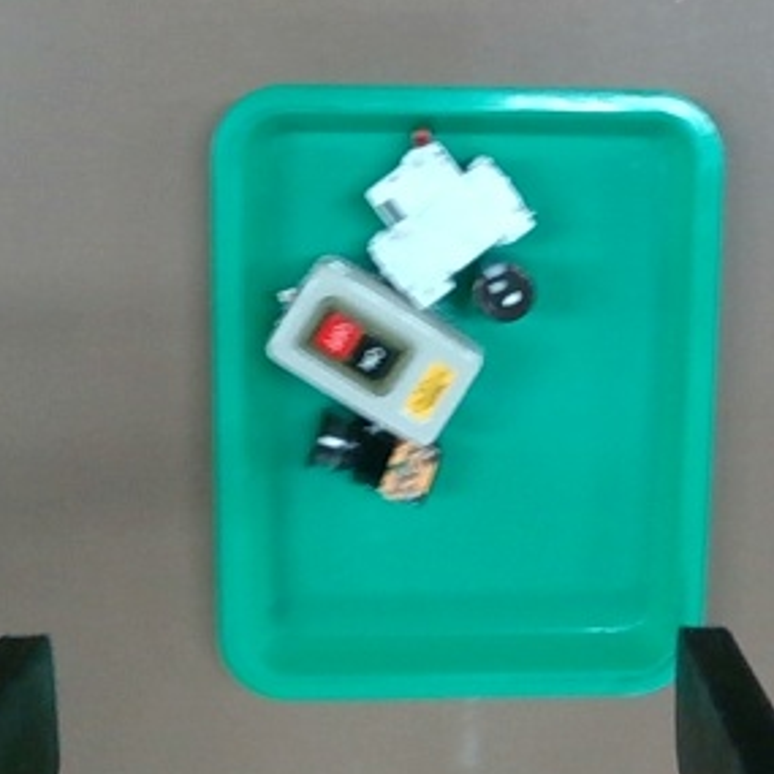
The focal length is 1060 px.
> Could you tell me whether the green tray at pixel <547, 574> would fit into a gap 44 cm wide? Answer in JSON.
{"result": true}
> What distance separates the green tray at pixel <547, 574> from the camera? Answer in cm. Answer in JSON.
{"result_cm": 59.4}
